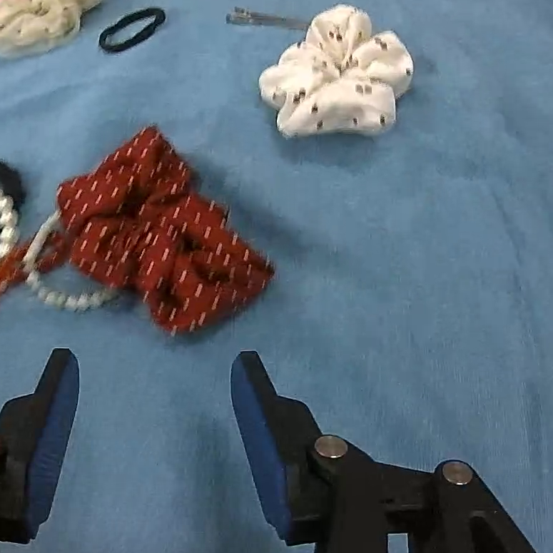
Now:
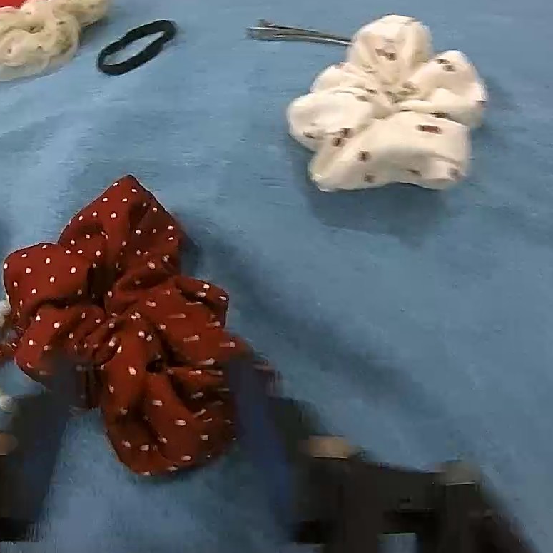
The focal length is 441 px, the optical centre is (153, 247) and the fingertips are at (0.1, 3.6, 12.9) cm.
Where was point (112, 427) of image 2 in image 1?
[148, 296]
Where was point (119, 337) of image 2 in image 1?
[152, 236]
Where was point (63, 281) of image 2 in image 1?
[106, 200]
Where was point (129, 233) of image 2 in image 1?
[156, 165]
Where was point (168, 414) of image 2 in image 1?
[191, 285]
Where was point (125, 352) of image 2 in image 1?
[157, 245]
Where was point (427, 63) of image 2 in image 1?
[367, 41]
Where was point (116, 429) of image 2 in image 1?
[151, 298]
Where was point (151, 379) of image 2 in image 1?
[178, 261]
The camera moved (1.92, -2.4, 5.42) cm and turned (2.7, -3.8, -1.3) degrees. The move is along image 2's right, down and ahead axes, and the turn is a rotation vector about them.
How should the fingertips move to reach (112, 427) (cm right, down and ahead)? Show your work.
Match in image 1: (148, 296)
Lens distortion: too large to triangulate
Depth by eye ≈ 12.2 cm
Right of the camera ≈ -1.2 cm
Down from the camera ≈ 5.3 cm
From the fingertips = (right, down, depth) − fingertips = (-1.2, 5.3, 12.2) − (0.1, 3.6, 12.9) = (-1.3, 1.7, -0.7) cm
Between the fingers? maybe
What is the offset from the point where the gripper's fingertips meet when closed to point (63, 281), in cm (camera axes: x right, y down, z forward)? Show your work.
Match in image 1: (106, 200)
Lens distortion: small
With the camera's turn undone = (106, 200) rotated by (-2.7, 3.8, 1.3) degrees = (136, 220)
Shift in x = 136 − 63 = 73 px
Pixels from centre = 136 − 153 = -17 px
Depth = (focal length × move right − pixels from centre × move ahead) ÷ shift = (441 × 1.92 − (-17) × 5.42) ÷ 73 = (846.72 − (-92.14)) ÷ 73 = 938.86 ÷ 73 = 12.9 cm
Right of the camera = (x − centre x) × depth ÷ focal length = (63 − 153) × 12.9 ÷ 441 = -2.6 cm
Down from the camera = (y − centre y) × depth ÷ focal length = (281 − 247) × 12.9 ÷ 441 = 1.0 cm
From the fingertips = (right, down, depth) − fingertips = (-2.6, 1.0, 12.9) − (0.1, 3.6, 12.9) = (-2.7, -2.6, 0.0) cm
Between the fingers? no
